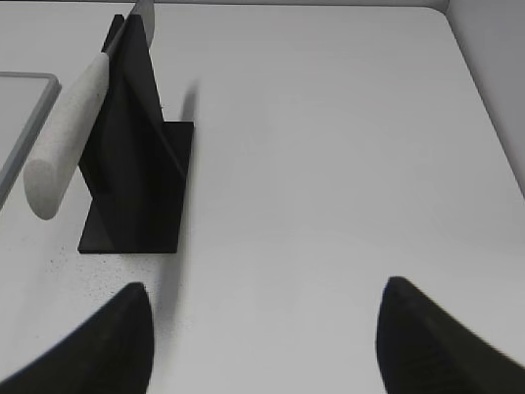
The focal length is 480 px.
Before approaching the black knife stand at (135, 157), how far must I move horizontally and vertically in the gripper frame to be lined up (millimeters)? left: 98 mm, then down: 39 mm
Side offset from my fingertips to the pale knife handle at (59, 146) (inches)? left: 4.2 in
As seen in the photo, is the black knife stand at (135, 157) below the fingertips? no
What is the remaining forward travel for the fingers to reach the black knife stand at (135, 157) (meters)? roughly 0.263 m
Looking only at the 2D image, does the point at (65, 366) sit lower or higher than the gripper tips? lower
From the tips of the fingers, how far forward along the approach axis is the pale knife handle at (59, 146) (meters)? roughly 0.149 m
